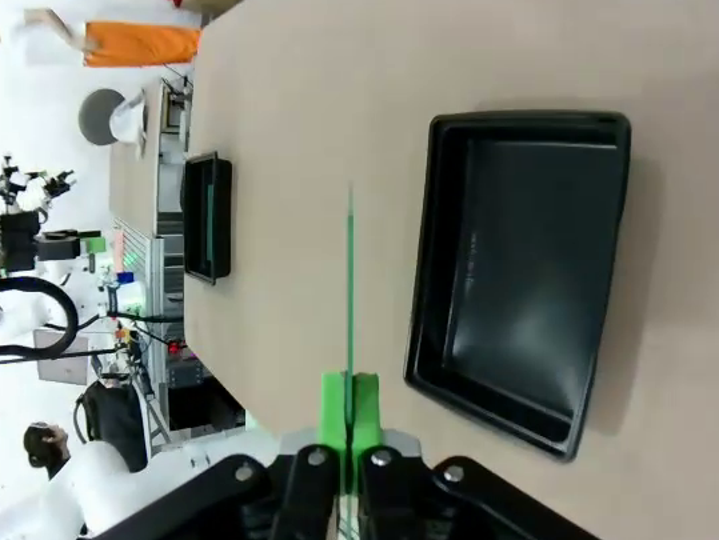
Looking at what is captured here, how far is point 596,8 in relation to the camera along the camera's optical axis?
0.23 meters

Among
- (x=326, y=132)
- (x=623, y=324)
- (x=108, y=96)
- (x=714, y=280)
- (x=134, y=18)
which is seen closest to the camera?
(x=714, y=280)

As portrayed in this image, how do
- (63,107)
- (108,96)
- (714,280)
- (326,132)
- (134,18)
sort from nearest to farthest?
(714,280) < (326,132) < (108,96) < (63,107) < (134,18)

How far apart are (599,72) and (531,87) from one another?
4.9cm

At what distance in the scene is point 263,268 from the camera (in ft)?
1.91

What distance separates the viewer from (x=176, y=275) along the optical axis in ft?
6.04

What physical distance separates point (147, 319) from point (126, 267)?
55.8 cm

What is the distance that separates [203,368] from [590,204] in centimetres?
191.2

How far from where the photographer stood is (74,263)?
7.560ft

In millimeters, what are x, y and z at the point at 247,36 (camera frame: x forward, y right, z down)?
(603, -155, -329)

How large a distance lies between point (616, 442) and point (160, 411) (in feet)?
6.95

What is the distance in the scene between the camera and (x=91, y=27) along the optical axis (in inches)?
75.58

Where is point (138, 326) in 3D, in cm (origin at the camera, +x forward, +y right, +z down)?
(173.6, -87.3, 22.1)

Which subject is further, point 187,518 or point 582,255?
point 582,255

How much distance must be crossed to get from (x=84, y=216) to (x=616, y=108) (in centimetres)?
320.3

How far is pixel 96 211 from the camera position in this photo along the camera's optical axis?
9.187 feet

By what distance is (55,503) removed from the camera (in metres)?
0.62

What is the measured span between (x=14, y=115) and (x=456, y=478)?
3.31m

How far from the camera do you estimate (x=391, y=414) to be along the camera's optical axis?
400mm

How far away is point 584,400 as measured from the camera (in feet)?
0.75

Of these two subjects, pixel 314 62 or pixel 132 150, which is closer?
pixel 314 62

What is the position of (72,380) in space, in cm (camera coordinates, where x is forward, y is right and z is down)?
(263.9, -184.9, 71.7)

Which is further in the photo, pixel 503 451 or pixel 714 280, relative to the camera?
pixel 503 451
